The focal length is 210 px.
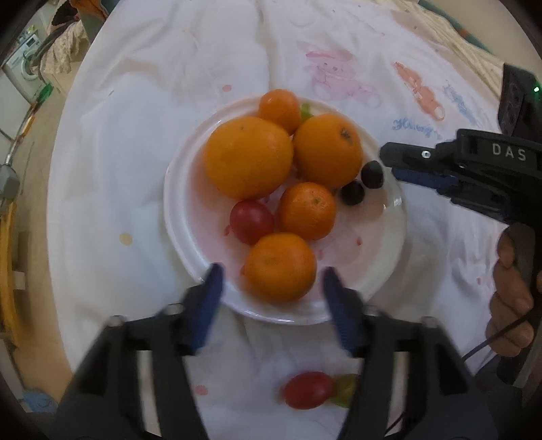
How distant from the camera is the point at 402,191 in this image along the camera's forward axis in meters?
0.16

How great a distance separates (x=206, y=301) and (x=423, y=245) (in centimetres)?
19.6

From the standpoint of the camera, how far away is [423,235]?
168mm

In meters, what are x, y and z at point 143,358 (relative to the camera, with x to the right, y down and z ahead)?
(-0.094, 0.103, 0.104)

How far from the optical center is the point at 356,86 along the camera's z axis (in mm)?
222

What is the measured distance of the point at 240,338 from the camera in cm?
13.1

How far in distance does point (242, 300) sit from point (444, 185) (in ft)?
0.57

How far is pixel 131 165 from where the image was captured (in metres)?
0.14

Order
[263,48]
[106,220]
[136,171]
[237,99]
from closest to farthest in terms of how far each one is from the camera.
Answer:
[106,220] → [136,171] → [237,99] → [263,48]

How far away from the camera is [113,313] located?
0.342 ft

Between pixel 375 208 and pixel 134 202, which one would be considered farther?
pixel 375 208

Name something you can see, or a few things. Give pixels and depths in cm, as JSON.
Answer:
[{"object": "red cherry tomato", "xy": [251, 222], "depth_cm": 14.0}, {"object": "green grape", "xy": [346, 389], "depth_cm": 11.2}, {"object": "white plate", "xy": [190, 234], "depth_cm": 13.4}]

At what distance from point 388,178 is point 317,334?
5.91 inches

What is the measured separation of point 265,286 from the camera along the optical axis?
12.3cm

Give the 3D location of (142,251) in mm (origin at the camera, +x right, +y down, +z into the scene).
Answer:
(-91, 24, 126)

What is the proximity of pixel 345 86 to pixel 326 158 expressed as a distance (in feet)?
0.51

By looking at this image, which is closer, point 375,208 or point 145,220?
point 145,220

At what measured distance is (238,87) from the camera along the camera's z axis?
0.621ft
